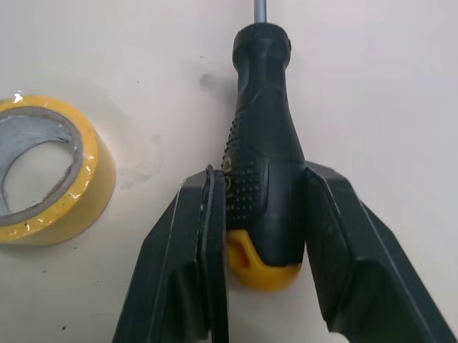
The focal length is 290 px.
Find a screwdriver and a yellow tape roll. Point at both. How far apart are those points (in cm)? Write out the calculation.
Screwdriver: pixel (262, 160), depth ≈ 8.4 cm
Yellow tape roll: pixel (76, 200), depth ≈ 9.3 cm
Gap in the image plane ≈ 6.1 cm
Depth gap = 9.3 - 8.4 = 0.9 cm
Total distance = sqrt(gap in the image plane^2 + depth gap^2) = sqrt(6.1^2 + 0.9^2) = 6.2 cm
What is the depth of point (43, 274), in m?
0.10
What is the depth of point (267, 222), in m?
0.08
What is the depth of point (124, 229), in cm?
11.0
